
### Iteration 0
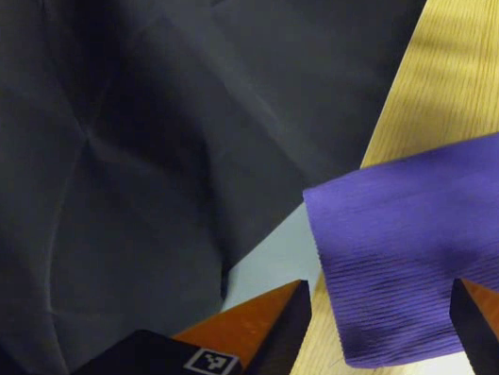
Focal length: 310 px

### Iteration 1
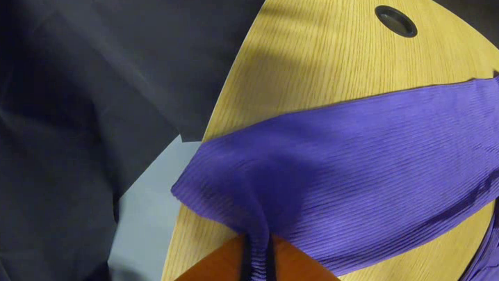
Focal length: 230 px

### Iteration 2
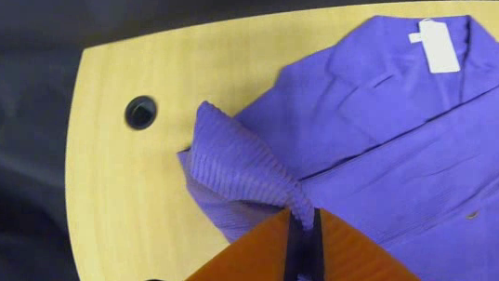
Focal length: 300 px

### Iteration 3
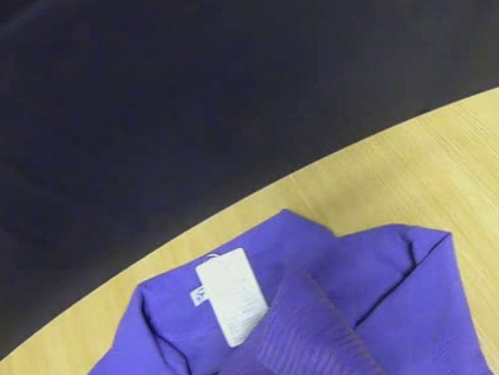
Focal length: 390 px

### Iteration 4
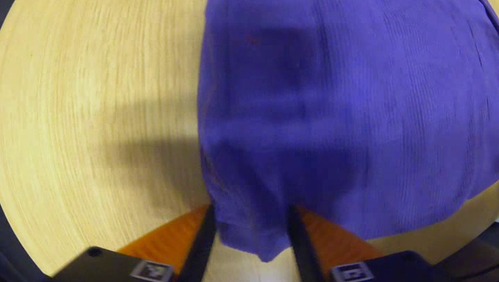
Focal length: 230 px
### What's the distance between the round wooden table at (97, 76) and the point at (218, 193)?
Estimated: 13.8 cm.

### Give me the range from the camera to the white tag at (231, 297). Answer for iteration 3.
37.2 cm from the camera.

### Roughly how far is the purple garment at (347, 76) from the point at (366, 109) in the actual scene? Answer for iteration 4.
It's about 3.0 cm.

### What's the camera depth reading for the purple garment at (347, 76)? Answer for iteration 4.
Roughly 13.7 cm.

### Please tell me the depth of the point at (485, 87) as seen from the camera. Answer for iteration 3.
Estimated at 39.7 cm.

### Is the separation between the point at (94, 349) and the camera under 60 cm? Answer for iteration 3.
Yes.

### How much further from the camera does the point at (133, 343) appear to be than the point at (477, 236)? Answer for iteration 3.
My estimate is 7.0 cm.

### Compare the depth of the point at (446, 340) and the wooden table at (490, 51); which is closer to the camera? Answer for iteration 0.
The point at (446, 340), I think.

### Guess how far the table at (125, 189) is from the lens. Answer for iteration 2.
I'd say 43.2 cm.

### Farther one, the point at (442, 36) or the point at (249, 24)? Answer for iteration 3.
Probably the point at (442, 36).

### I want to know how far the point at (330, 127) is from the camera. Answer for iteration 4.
The depth is 14.4 cm.

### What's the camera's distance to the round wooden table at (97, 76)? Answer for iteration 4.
The depth is 13.9 cm.

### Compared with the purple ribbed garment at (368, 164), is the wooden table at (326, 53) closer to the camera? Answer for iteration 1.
No.

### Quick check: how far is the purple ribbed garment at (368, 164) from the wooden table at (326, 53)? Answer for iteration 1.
About 12.6 cm apart.

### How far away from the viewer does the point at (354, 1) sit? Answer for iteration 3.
Around 21.9 cm.

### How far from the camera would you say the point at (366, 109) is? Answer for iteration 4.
Depth: 14.2 cm.

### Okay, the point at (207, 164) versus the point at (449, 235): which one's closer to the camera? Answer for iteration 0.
It's the point at (449, 235).

